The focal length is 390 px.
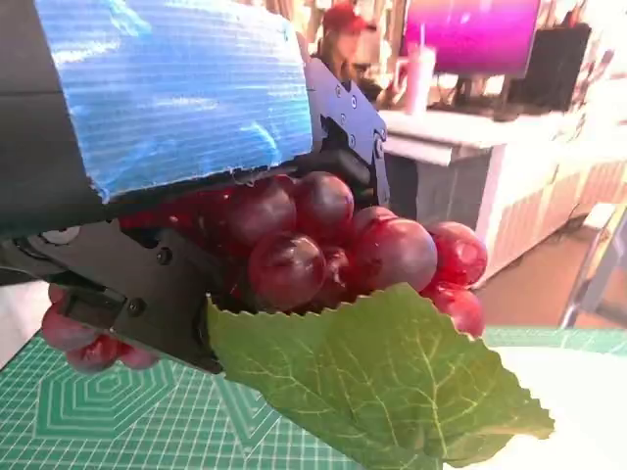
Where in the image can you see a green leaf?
(373, 392)

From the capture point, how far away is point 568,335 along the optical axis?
38.4 centimetres

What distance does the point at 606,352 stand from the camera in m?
0.362

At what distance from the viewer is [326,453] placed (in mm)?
264

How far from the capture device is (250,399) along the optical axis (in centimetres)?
30.7
